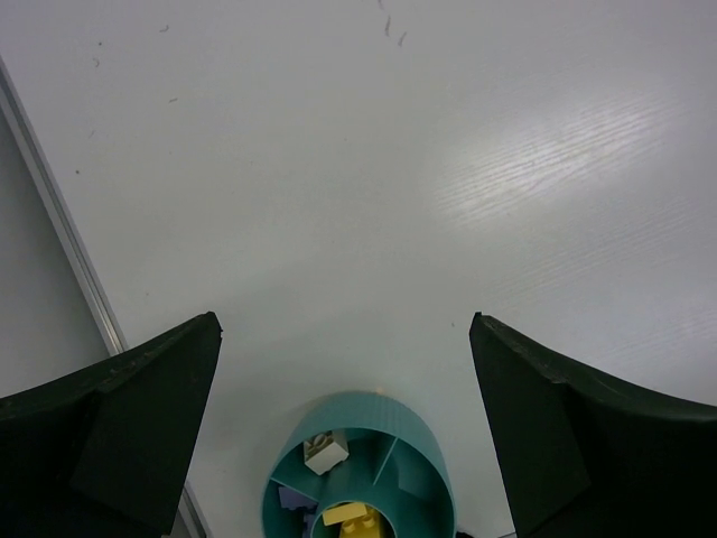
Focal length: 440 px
### How far apart are the jaw tips and the yellow lego located at [350, 510]?
Roughly 21.4 cm.

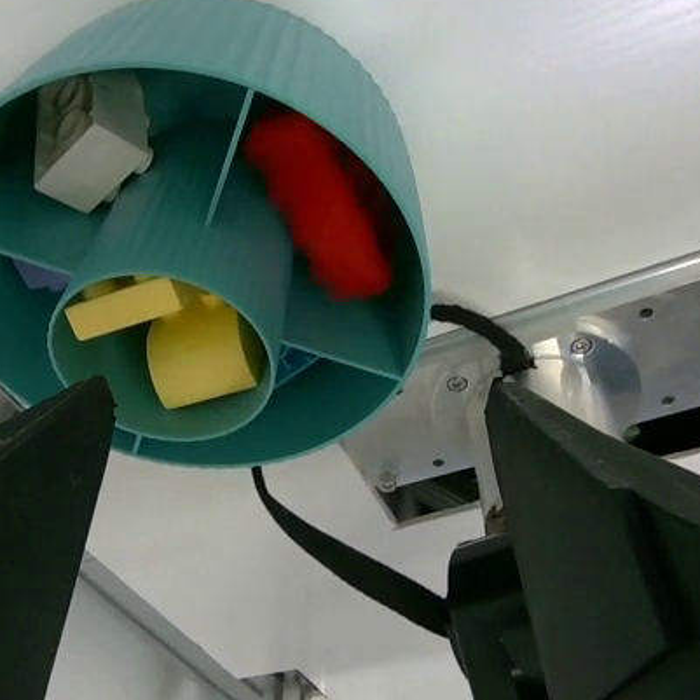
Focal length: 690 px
### How far apart are the jaw tips and the round teal bowl located at [213, 60]?
Roughly 8.1 cm.

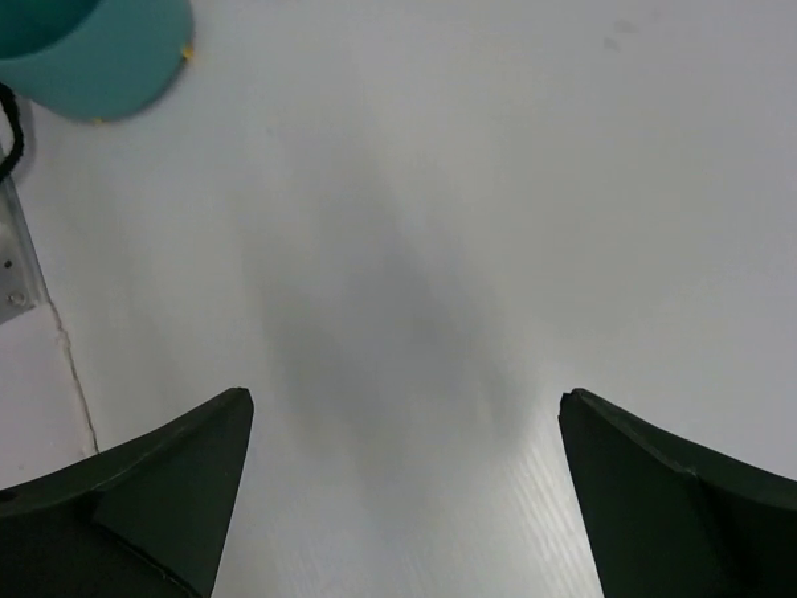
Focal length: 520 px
### How far apart are the jaw tips and the round teal bowl located at [89, 58]?
Roughly 34.1 cm.

